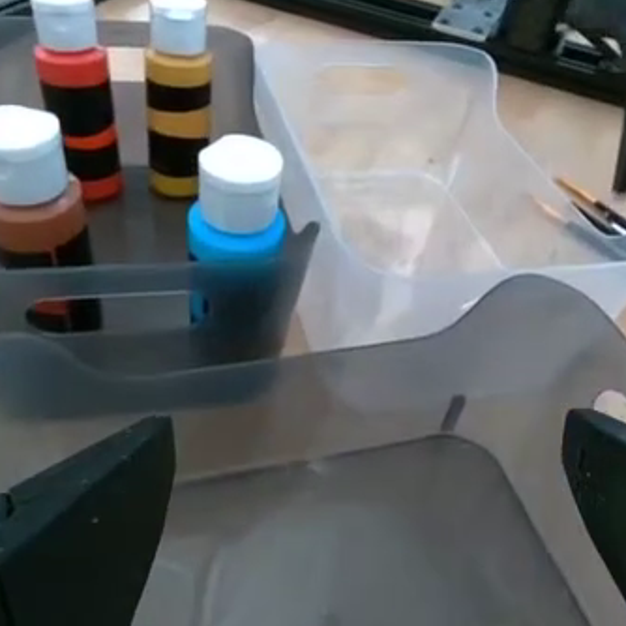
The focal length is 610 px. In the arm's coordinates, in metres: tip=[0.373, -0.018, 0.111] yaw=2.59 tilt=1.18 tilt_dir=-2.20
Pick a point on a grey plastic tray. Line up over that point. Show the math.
Grey plastic tray: at (270, 385)
Going straight down, the gripper lands: below the picture
Error right in the picture ≈ -0.012 m
Error up in the picture ≈ 0.078 m
Picture right, in the arm's axes = (cos(yaw), sin(yaw)) = (cos(2.59), sin(2.59)) = (-0.852, 0.524)
Picture up, in the arm's axes = (-sin(yaw), cos(yaw)) = (-0.524, -0.852)
Move = error right * picture right + error up * picture up = -0.012 * (-0.852, 0.524) + 0.078 * (-0.524, -0.852) = (-0.031, -0.073) m
Goal = tip + move = (0.373, -0.018) + (-0.031, -0.073) = (0.342, -0.091) m
Distance to move = sqrt((-0.031)^2 + (-0.073)^2) = 0.079 m
Lined up before moving (within 0.02 m)? 0.079 >= 0.02, so no
